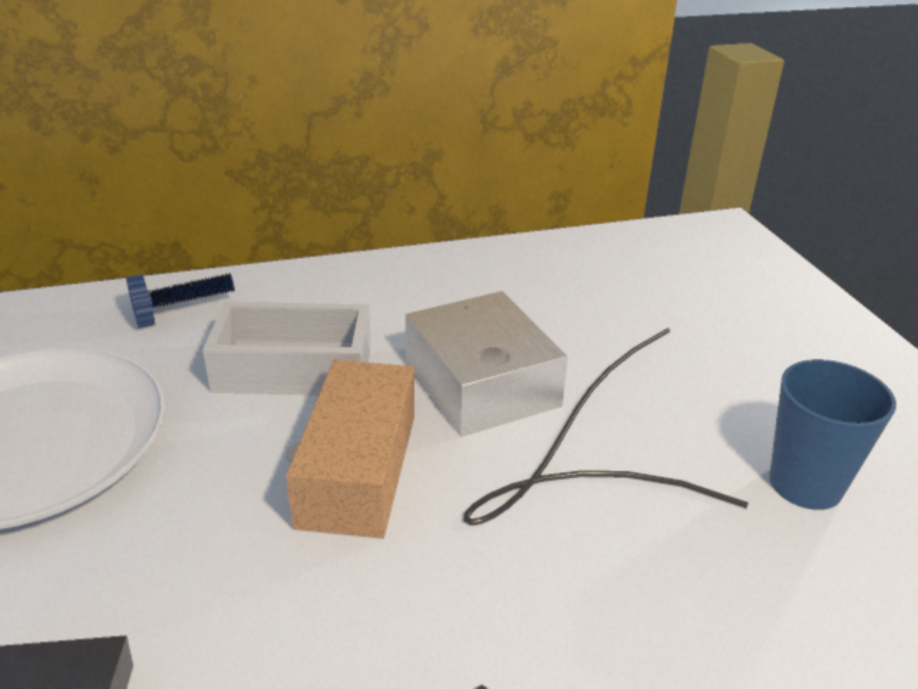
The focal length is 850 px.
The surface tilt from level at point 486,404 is 90 deg.
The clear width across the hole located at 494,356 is 2.6 cm.
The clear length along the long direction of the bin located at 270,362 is 11.2 cm.
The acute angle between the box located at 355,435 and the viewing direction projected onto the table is 6 deg.
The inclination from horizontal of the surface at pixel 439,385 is 90 deg.
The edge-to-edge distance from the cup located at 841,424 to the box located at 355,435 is 26.8 cm.
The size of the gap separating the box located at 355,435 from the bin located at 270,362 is 2.0 cm.
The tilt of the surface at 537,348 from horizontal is 0 deg.
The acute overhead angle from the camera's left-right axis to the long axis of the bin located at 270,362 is 1 deg.
